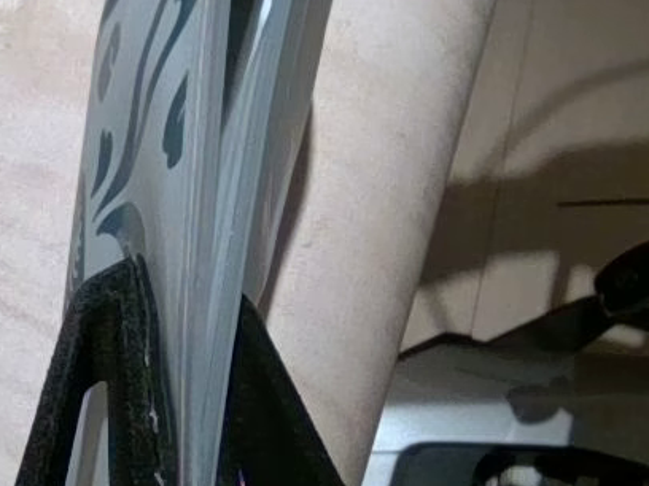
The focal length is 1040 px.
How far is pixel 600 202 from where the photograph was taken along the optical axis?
120.6 cm

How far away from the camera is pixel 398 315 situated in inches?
11.44

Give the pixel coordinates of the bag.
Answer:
[201, 61]

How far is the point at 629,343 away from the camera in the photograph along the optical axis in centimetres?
86.6

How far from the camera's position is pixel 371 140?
0.297 meters

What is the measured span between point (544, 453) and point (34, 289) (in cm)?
60.7

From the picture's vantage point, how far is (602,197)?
1.210 meters

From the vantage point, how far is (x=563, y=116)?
124.4cm

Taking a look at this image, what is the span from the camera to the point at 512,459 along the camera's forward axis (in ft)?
2.645

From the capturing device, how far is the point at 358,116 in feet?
0.978

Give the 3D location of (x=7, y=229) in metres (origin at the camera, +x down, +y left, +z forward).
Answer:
(-0.004, 0.084, 0.267)

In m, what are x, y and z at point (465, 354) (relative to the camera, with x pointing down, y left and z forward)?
(0.087, -0.102, 0.837)
